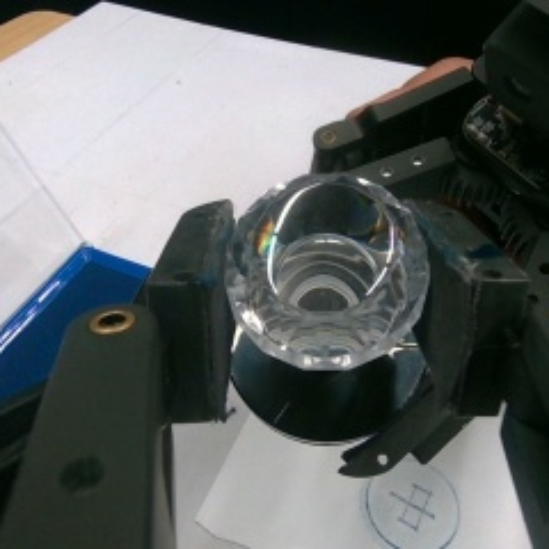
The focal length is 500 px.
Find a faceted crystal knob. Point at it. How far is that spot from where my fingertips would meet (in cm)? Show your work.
Where the fingertips would meet: pixel (315, 253), depth ≈ 10.8 cm
Faceted crystal knob: pixel (328, 252), depth ≈ 8.9 cm
Ahead = object depth - fingertip depth = 8.9 - 10.8 = -1.9 cm
Right of the fingertips ≈ 0.1 cm
Down from the fingertips ≈ 0.1 cm
Straight-line distance = sqrt(ahead^2 + right^2 + down^2) = sqrt((-1.9)^2 + 0.1^2 + 0.1^2) = 1.9 cm
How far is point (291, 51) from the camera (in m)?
0.496
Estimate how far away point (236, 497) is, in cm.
20.8
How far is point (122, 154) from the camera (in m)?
0.367
